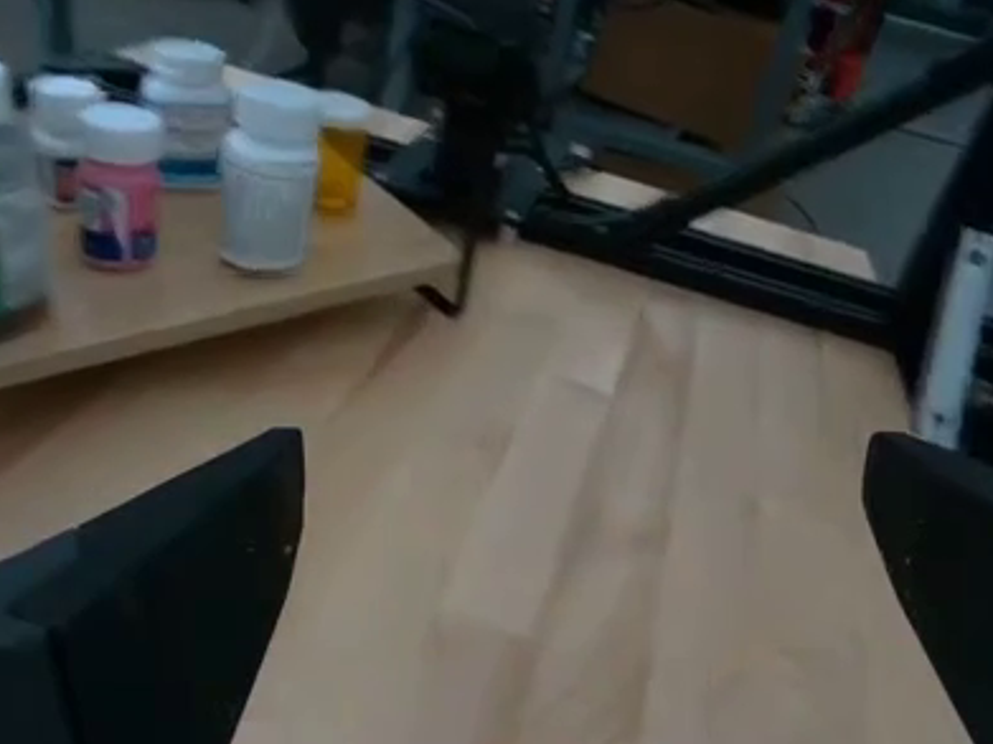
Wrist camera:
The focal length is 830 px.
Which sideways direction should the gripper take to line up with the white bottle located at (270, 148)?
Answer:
left
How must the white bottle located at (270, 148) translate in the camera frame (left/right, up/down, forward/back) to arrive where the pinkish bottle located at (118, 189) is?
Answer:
2.8 in left, 0.9 in down, 0.6 in back
